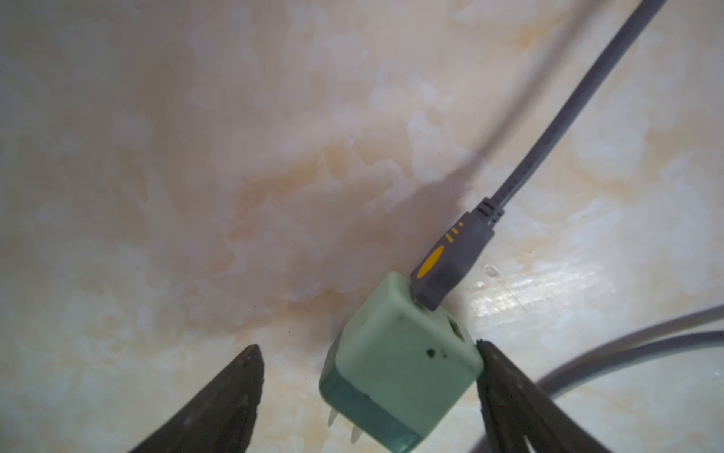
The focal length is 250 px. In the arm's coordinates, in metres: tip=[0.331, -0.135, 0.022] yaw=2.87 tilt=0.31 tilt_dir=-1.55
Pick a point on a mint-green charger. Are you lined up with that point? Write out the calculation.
Mint-green charger: at (403, 360)
Where the gripper would land: (365, 360)
Error right in the picture ~ 0.013 m
Error up in the picture ~ 0.012 m
Picture right, in the arm's axes = (cos(yaw), sin(yaw)) = (cos(2.87), sin(2.87)) = (-0.963, 0.268)
Picture up, in the arm's axes = (-sin(yaw), cos(yaw)) = (-0.268, -0.963)
Move = error right * picture right + error up * picture up = 0.013 * (-0.963, 0.268) + 0.012 * (-0.268, -0.963) = (-0.016, -0.008) m
New position = tip + move = (0.331, -0.135) + (-0.016, -0.008) = (0.315, -0.143) m
Length of the move = sqrt((-0.016)**2 + (-0.008)**2) = 0.018 m
Lined up (within 0.02 m)? 0.018 < 0.02, so yes
